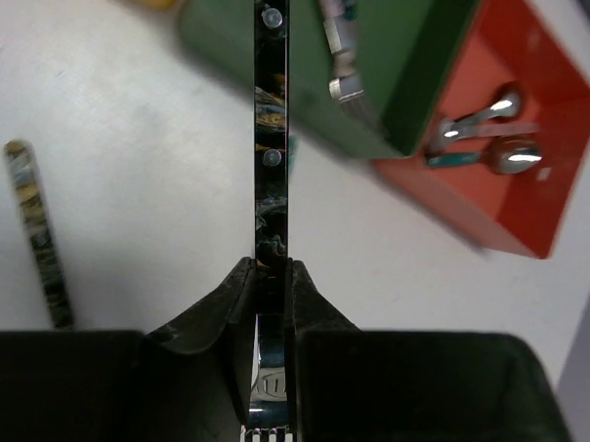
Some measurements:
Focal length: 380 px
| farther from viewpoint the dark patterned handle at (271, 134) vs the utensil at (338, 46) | The utensil |
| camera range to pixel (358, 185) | 13.1 in |
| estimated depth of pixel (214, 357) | 2.5 in |
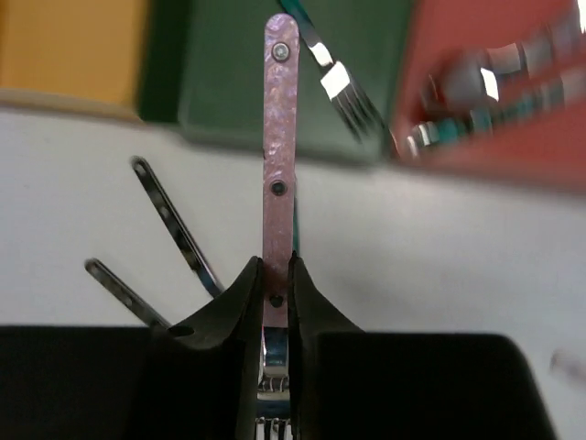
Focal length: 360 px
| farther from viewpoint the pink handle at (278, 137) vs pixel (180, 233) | Pixel (180, 233) |
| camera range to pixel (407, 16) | 10.6 in |
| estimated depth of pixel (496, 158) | 10.3 in |
